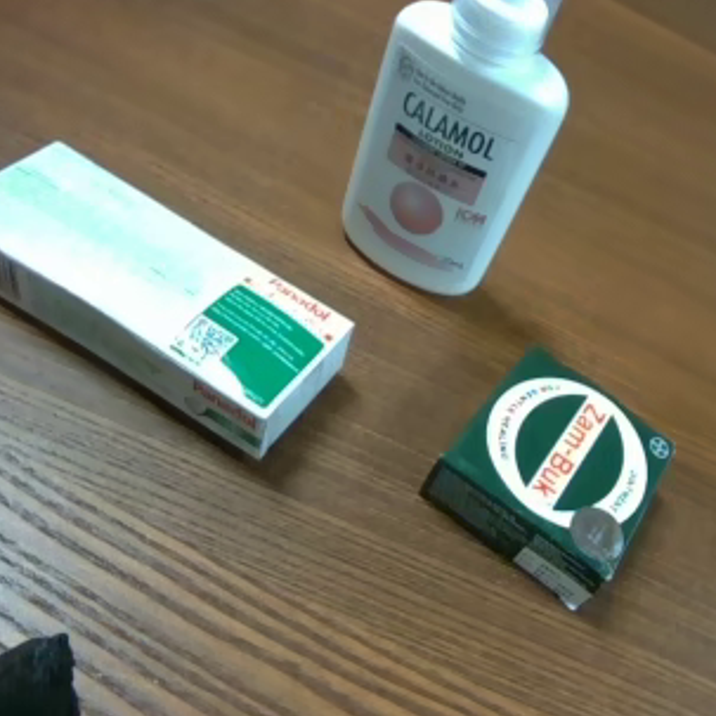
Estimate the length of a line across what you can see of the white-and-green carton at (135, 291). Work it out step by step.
True size ~ 5.2 cm
Edges: (95, 356), (181, 218)
Apparent size = sqrt((181 - 95)**2 + (356 - 218)**2) = 163 px
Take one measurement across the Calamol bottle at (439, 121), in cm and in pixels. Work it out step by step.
True size ~ 6.2 cm
Edges: (372, 102), (546, 153)
Apparent size = sqrt((546 - 372)**2 + (153 - 102)**2) = 181 px
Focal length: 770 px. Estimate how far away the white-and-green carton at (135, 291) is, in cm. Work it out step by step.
Depth = focal length * true size / apparent size = 770 * 5.2 / 163 = 24.6 cm
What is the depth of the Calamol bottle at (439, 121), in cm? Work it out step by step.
Depth = focal length * true size / apparent size = 770 * 6.2 / 181 = 26.4 cm
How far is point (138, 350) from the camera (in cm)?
22.4
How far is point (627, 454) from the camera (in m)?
0.253
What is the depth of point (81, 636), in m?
0.193
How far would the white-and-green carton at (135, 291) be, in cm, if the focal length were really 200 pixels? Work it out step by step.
Depth = focal length * true size / apparent size = 200 * 5.2 / 163 = 6.4 cm
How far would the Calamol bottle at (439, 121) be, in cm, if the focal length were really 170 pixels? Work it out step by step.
Depth = focal length * true size / apparent size = 170 * 6.2 / 181 = 5.8 cm
